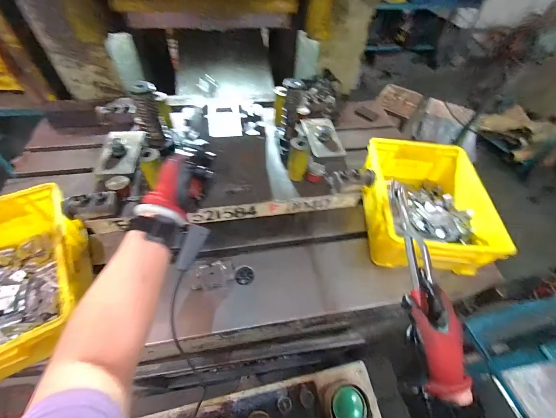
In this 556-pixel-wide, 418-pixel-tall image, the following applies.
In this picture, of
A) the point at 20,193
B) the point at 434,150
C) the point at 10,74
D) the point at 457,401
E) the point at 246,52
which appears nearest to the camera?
the point at 457,401

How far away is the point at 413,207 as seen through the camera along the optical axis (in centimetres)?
67.4

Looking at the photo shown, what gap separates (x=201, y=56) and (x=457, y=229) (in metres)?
1.418

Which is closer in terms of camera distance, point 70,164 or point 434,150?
point 434,150

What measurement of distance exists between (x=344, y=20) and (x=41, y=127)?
1.086 meters

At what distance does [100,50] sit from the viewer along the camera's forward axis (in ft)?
2.716

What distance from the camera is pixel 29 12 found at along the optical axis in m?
0.743

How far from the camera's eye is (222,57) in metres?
1.444

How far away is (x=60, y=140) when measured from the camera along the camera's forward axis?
0.943 meters

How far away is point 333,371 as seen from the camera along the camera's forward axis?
621mm

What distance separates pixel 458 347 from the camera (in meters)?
0.367

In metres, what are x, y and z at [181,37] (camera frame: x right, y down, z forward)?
(-0.484, -0.858, 1.329)

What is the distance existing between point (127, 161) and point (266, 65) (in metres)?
1.142

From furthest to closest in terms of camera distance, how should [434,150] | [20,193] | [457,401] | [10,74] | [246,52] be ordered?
[246,52], [10,74], [434,150], [20,193], [457,401]

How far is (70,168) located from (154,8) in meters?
0.753

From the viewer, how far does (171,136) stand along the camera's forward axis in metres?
0.631

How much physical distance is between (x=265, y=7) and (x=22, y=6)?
816mm

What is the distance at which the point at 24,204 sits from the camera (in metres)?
0.585

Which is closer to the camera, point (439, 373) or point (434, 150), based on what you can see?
point (439, 373)

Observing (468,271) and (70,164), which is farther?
(70,164)

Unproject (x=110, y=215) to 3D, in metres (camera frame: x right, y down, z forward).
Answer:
(-0.343, 0.013, 0.544)

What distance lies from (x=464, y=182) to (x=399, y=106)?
1.186 metres

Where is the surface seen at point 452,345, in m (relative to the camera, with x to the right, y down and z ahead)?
(0.243, 0.190, 0.369)
